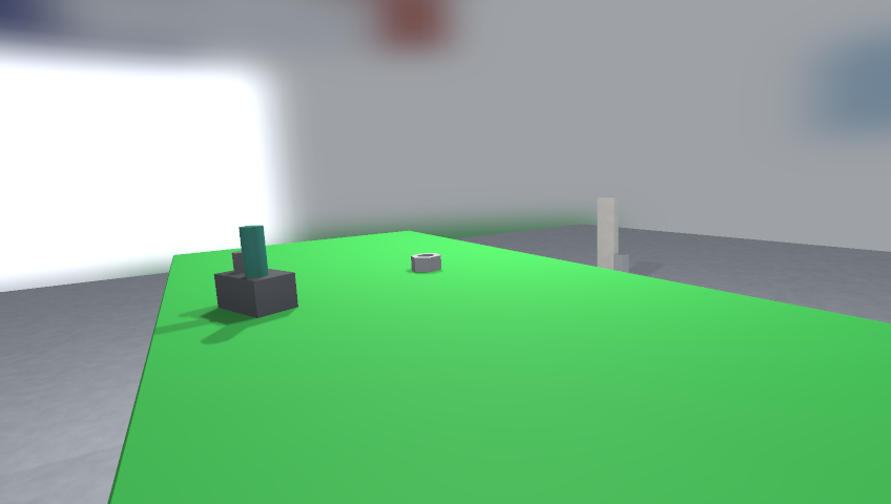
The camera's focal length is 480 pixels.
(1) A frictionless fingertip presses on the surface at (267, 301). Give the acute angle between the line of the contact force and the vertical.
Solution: About 90 degrees.
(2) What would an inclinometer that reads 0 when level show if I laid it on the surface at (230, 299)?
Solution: About 90 degrees.
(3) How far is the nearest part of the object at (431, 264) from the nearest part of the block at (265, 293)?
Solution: About 20 cm.
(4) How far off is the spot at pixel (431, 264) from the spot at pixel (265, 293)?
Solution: About 25 cm.
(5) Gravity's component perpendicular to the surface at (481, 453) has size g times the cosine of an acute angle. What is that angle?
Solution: About 0 degrees.
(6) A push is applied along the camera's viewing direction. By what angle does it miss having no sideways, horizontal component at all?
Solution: About 81 degrees.
